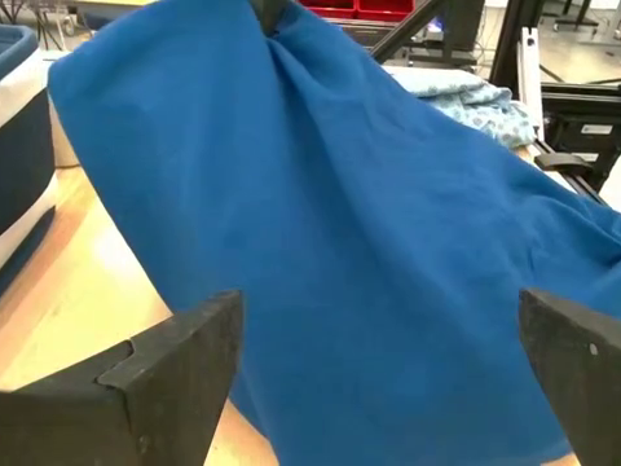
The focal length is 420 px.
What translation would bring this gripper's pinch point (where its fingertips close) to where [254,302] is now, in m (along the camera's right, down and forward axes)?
(-0.041, 0.006, 0.055)

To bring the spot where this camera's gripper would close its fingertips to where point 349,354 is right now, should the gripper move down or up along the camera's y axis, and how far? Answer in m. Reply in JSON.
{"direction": "down", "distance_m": 0.028}

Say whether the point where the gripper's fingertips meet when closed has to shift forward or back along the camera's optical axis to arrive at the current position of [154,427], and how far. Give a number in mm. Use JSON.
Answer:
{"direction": "back", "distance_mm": 40}

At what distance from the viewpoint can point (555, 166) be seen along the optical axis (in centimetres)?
42.5

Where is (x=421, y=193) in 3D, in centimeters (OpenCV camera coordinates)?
(5.1, -1.8, 18.9)

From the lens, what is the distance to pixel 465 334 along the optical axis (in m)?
0.16

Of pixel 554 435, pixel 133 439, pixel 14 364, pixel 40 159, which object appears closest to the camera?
pixel 133 439

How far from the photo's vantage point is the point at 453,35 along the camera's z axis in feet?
10.99

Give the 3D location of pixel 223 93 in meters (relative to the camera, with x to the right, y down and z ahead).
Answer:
(-0.035, -0.056, 0.173)

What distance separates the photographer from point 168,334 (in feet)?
0.26

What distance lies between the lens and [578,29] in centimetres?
431.7

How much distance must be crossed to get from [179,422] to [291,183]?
0.11 metres

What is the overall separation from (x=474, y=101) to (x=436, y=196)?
0.29 metres

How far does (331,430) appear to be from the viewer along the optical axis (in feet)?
0.54

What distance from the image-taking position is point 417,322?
16.3 cm

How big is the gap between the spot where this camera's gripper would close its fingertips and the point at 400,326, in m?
0.06

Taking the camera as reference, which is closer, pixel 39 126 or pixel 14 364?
pixel 14 364

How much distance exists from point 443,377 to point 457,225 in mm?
67

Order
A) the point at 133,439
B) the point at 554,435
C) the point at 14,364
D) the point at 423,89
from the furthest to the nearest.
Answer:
the point at 423,89 > the point at 14,364 > the point at 554,435 > the point at 133,439

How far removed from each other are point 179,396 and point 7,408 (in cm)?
3.5

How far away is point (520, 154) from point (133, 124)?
42.0 centimetres

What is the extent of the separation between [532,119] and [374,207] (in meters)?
0.43

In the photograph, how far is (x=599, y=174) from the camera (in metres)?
0.63

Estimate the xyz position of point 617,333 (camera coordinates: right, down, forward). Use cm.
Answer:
(5.7, 1.9, 7.3)

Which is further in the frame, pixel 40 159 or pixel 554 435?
pixel 40 159

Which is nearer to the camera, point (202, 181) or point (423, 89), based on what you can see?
point (202, 181)

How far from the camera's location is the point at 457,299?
163 mm
